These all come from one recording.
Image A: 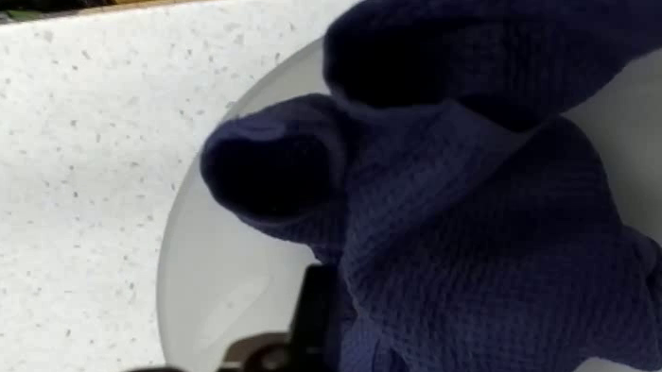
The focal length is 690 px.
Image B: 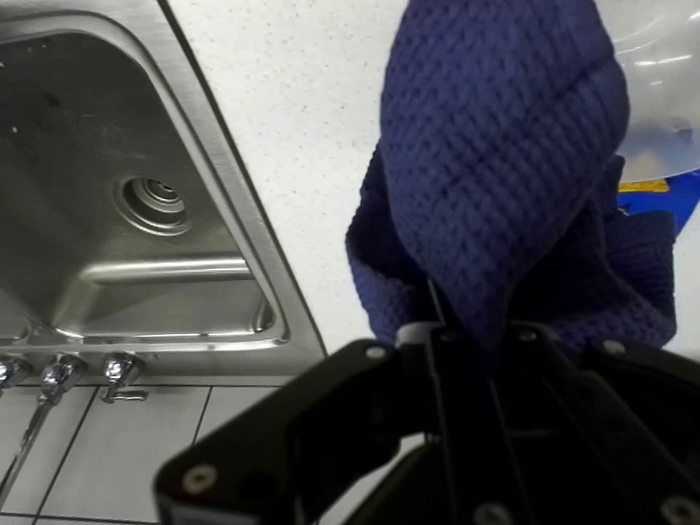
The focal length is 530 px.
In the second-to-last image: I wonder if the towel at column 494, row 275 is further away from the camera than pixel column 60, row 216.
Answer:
no
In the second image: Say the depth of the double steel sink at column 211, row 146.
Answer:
The camera is 48.8 centimetres from the double steel sink at column 211, row 146.
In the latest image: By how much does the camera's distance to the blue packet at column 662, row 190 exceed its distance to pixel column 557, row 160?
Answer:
Something like 30.1 centimetres.
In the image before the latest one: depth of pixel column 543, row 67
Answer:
Looks like 19.6 centimetres.
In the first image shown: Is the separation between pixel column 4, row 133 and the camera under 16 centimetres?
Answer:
no
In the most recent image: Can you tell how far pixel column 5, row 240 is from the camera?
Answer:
Roughly 73.2 centimetres from the viewpoint.
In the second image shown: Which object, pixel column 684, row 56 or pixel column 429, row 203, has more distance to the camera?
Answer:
That's pixel column 684, row 56.
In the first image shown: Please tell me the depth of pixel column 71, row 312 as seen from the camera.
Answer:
I'd say 32.7 centimetres.
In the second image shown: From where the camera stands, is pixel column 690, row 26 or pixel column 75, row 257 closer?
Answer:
Pixel column 690, row 26 is nearer the lens.
